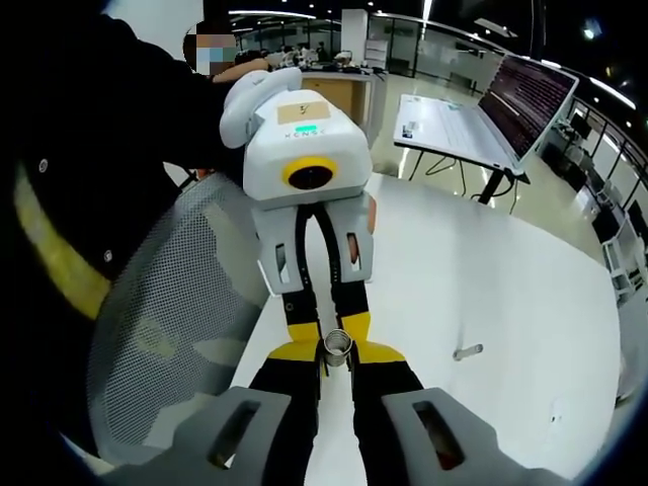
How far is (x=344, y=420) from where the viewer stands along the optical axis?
199 mm

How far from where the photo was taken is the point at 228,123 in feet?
0.285

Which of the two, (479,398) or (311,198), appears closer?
(311,198)

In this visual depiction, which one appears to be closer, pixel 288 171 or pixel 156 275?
pixel 288 171

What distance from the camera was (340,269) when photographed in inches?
5.66

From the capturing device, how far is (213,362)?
0.243m

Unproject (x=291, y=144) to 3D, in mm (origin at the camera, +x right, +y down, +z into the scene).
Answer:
(-18, -44, 82)

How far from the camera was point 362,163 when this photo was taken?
0.103 m

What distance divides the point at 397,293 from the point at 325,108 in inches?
10.72

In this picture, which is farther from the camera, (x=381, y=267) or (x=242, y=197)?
(x=381, y=267)

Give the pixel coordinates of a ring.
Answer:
(336, 347)

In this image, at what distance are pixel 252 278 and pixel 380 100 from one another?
87.29 inches

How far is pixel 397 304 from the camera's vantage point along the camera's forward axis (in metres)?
0.292

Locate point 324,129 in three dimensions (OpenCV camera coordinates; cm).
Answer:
(-0.4, -5.2, 8.4)

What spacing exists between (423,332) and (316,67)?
2.243 metres

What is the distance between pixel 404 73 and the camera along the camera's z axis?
390.6 cm

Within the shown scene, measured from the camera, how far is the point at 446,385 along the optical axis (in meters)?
0.217

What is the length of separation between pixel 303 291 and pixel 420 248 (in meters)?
0.271
